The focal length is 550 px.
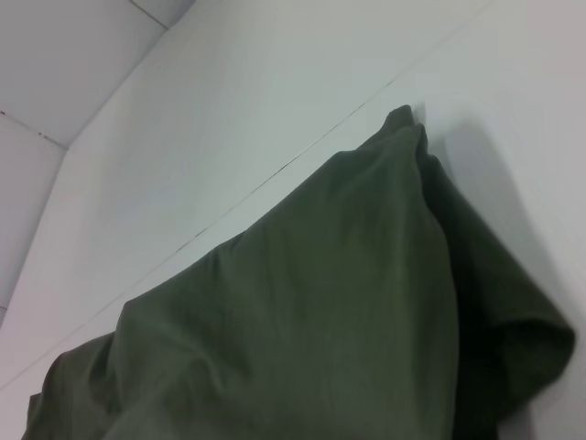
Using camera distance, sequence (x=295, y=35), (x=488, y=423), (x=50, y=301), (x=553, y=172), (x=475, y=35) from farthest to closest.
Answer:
1. (x=50, y=301)
2. (x=295, y=35)
3. (x=475, y=35)
4. (x=553, y=172)
5. (x=488, y=423)

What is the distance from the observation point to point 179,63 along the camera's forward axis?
2.900ft

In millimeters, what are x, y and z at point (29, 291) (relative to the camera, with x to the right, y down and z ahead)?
(-441, 111, 922)

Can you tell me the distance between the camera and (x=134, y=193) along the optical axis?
2.437ft

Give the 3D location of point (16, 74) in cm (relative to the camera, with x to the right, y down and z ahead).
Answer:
(-54.0, -28.5, 107.7)

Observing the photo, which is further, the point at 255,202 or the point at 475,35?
the point at 255,202

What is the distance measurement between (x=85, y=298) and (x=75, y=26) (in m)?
0.570

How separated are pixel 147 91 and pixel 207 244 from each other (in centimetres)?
54.2

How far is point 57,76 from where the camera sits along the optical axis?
109.1cm

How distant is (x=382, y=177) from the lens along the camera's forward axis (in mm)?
325

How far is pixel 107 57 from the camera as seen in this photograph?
106.9cm

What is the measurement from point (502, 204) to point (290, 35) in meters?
0.386

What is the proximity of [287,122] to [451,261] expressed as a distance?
0.267 metres

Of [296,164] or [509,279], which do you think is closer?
[509,279]

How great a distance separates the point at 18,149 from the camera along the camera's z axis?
115.6cm

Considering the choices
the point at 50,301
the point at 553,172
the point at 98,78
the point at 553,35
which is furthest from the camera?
the point at 98,78

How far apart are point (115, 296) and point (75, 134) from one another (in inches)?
27.91

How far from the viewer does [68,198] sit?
1027 millimetres

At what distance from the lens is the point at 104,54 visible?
3.486ft

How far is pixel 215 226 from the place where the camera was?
51.0 cm

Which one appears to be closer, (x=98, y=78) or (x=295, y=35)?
(x=295, y=35)

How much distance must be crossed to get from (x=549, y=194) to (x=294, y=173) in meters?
0.224

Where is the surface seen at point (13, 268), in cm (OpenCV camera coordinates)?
(-53.5, 8.4, 105.3)
